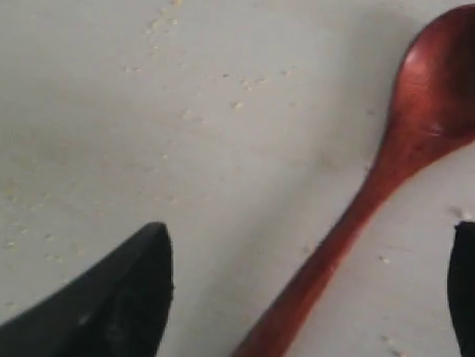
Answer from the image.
pre-approach end effector alignment for the spoon handle (m; count right and down as positive) ... (-0.018, 0.063)
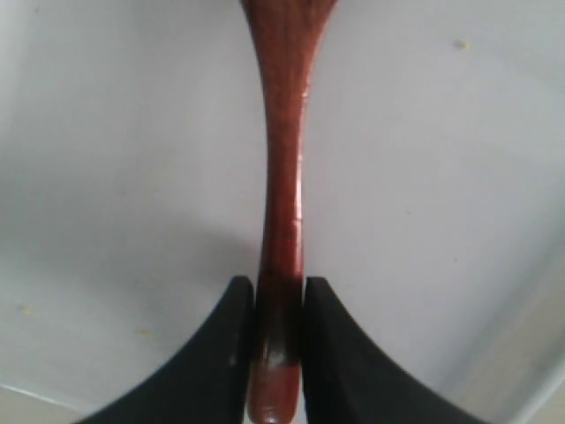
pre-approach end effector alignment for the wooden spoon (m; use signs: + is right and down) ... (0.002, -0.073)
